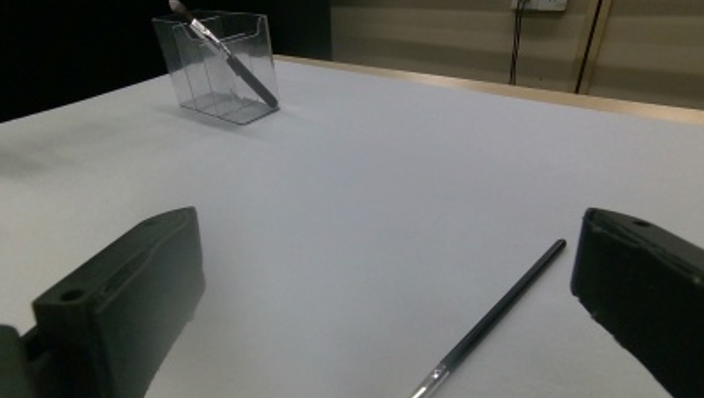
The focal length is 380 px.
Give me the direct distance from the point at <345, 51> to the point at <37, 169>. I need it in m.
1.526 m.
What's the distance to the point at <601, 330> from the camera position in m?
0.176 m.
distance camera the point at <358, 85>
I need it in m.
0.489 m.
